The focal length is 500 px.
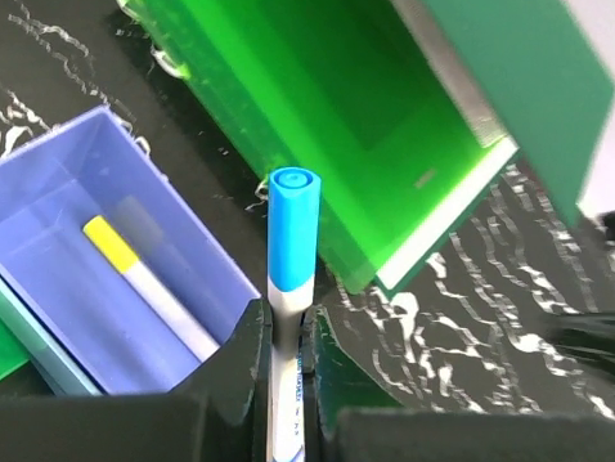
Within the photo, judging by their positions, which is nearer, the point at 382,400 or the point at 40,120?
the point at 382,400

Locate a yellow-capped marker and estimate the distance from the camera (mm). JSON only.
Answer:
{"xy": [148, 285], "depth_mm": 259}

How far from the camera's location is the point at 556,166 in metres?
0.28

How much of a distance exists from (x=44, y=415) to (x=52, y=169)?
22.2cm

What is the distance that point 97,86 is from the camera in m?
0.28

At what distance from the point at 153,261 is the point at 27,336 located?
82 mm

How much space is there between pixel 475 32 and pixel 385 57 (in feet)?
0.47

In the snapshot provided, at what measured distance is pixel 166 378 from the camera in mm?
256

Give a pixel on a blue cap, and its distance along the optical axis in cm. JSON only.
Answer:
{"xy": [292, 240], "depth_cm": 12.1}

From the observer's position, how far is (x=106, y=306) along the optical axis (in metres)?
0.25

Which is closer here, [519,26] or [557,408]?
[557,408]

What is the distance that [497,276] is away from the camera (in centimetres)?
42.0

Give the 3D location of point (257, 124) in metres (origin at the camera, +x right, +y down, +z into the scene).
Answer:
(-0.033, -0.070, 0.332)

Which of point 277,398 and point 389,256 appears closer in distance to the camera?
point 277,398

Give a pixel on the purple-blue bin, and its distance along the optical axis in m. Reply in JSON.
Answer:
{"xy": [39, 201], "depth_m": 0.248}

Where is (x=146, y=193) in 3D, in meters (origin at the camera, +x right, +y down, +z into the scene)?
(-0.072, -0.017, 0.224)

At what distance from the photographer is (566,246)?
484mm

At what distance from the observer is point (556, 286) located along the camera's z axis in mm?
459

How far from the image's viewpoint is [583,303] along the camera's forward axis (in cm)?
47.3

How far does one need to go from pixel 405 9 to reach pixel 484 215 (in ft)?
0.60
